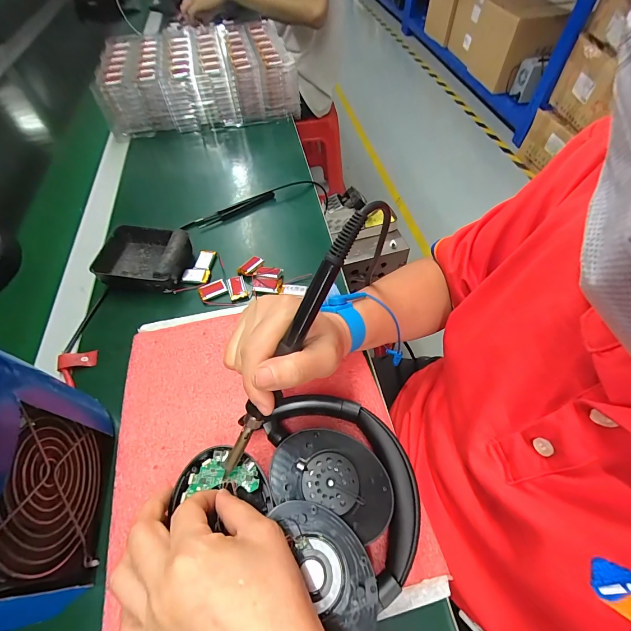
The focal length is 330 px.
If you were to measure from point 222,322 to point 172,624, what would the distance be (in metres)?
0.241

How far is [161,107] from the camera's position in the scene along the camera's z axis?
1.789 feet

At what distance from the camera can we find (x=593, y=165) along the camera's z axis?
211 mm

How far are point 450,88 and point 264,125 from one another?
216.8cm

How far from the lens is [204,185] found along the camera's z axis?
0.700 meters

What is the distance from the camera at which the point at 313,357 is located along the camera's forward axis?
0.209 metres

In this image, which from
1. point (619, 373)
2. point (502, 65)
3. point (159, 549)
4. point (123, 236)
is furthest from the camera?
point (502, 65)

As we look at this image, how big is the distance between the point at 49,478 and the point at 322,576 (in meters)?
0.192

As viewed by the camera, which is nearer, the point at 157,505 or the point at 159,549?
the point at 159,549

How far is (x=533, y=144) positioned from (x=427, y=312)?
1825 millimetres

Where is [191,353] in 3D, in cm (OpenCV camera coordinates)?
(-12.5, 3.9, 33.0)

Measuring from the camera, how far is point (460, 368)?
0.968 ft

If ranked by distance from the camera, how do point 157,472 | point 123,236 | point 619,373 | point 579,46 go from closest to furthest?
point 619,373
point 157,472
point 123,236
point 579,46

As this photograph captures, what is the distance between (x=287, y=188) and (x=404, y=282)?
9.88 inches

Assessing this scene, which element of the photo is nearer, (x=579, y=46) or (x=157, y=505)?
(x=157, y=505)

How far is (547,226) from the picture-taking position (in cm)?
23.2

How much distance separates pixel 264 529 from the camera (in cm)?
19.4

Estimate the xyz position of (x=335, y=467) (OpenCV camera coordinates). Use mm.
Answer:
(15, 112, 241)

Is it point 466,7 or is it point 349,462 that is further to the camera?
point 466,7

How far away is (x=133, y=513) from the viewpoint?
25.0cm

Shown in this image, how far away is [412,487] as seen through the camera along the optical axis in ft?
0.773

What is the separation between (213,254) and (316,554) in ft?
1.098

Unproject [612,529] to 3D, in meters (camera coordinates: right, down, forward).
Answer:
(0.154, 0.111, 0.169)
